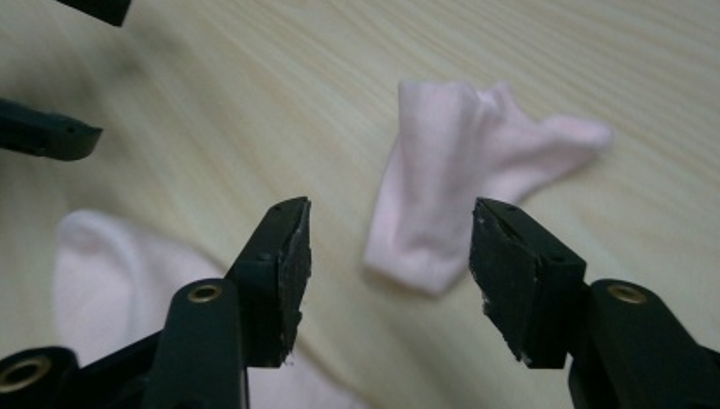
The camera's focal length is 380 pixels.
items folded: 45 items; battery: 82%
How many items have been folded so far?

So far, 45 items have been folded.

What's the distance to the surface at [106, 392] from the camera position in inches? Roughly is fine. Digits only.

2

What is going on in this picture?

A black two-jawed gripper is held above a light wood-grain surface with pale pink pieces of fabric lying on it, and part of another dark device shows at the upper left.

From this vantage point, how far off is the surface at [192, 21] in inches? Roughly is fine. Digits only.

10

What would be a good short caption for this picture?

Robot gripper reaching over pink fabric

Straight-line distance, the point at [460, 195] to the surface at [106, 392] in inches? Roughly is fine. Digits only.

6

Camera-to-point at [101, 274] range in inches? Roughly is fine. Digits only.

7

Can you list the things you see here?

Pink fabric items, black grippers, wood-grain surface

